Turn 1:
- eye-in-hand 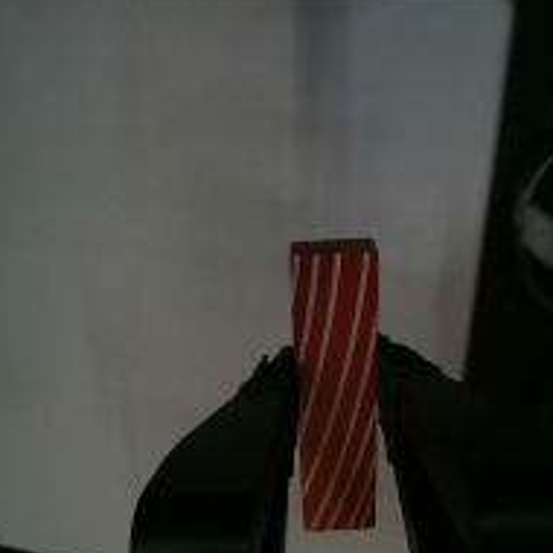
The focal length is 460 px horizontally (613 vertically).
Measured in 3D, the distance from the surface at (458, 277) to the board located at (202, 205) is 134 millimetres.
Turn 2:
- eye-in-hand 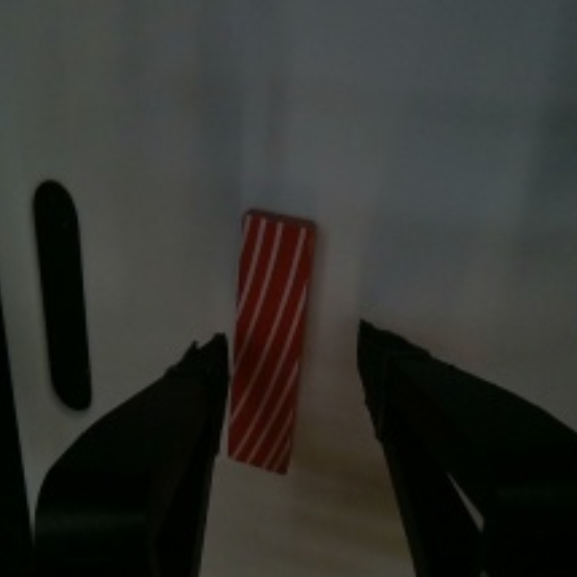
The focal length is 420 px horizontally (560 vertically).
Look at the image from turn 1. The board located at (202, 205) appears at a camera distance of 246 millimetres.
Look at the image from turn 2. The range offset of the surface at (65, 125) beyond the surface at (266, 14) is 21 millimetres.
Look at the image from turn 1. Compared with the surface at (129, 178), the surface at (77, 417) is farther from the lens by 52 millimetres.
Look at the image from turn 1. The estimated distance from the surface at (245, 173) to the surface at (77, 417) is 172 millimetres.
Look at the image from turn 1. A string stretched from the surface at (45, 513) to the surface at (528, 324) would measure 336 millimetres.
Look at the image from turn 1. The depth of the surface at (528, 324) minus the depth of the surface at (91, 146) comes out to -36 millimetres.
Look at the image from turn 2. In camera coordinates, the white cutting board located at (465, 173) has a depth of 130 millimetres.
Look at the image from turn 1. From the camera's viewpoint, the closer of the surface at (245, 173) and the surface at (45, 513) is the surface at (245, 173).
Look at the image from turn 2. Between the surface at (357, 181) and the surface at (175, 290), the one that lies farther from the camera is the surface at (175, 290).
